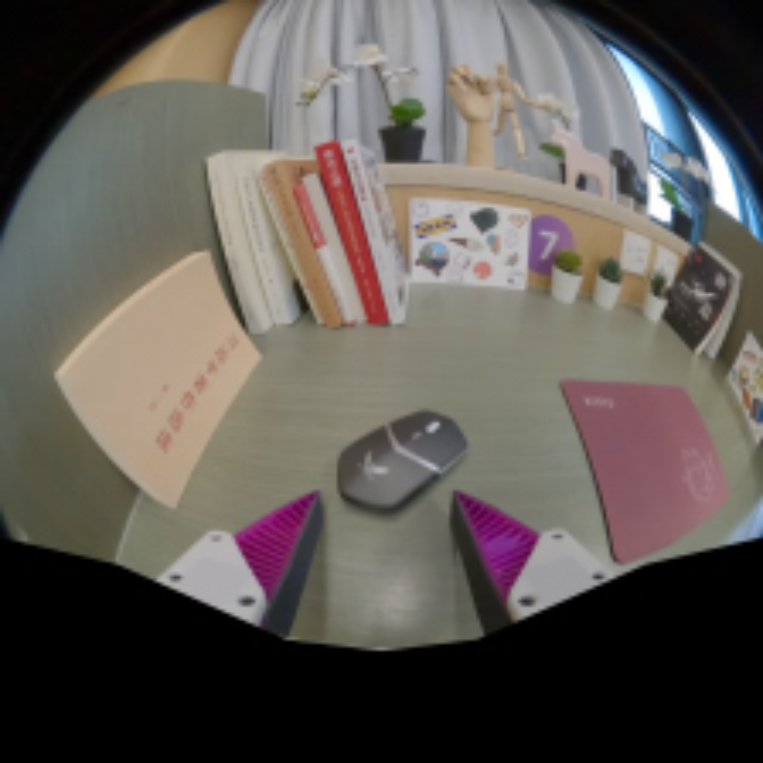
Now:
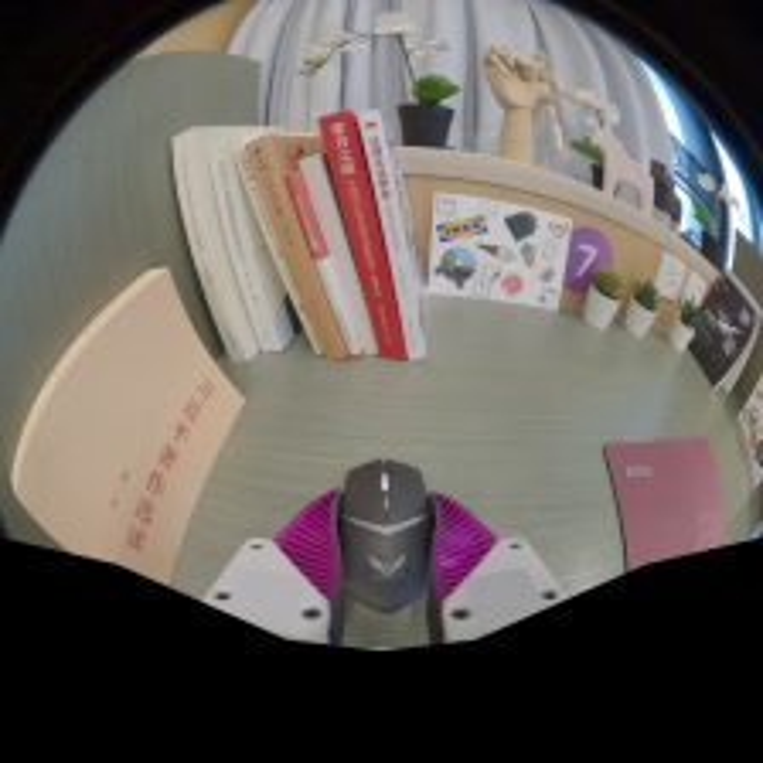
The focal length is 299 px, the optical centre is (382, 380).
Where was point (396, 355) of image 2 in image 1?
[381, 322]
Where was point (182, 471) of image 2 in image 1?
[209, 398]
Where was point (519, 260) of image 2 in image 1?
[486, 249]
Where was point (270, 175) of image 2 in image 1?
[283, 187]
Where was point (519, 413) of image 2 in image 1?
[480, 357]
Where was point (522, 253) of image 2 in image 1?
[488, 243]
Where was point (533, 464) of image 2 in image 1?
[490, 390]
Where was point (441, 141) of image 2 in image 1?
[415, 156]
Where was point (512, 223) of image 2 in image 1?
[477, 218]
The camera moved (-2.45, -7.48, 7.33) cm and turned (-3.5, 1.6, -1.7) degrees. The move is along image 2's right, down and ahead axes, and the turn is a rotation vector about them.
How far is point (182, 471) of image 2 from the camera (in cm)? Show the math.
In image 1: (209, 398)
Lens distortion: too large to triangulate
Depth ~ 18.5 cm
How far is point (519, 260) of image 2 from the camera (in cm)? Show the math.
In image 1: (486, 249)
Lens distortion: too large to triangulate
Depth ~ 37.2 cm
